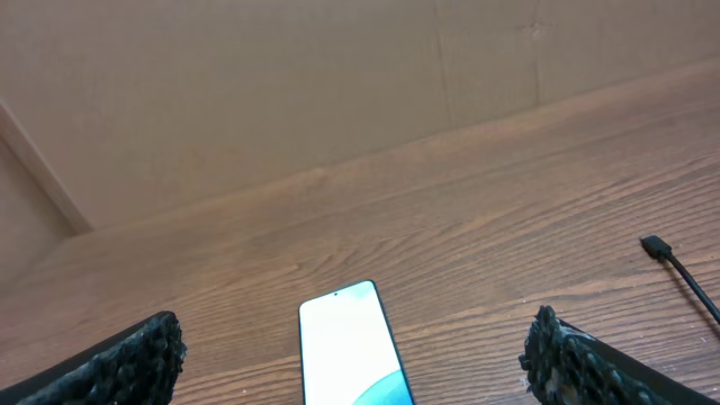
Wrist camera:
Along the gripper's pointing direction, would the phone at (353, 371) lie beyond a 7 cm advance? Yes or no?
Yes.
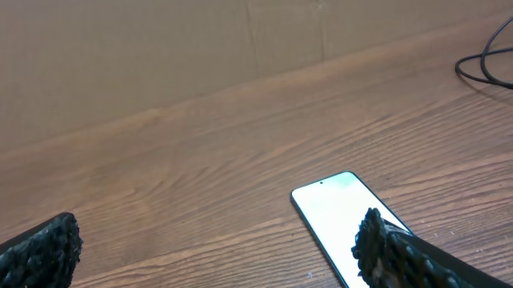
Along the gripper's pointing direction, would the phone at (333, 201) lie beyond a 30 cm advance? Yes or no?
No.
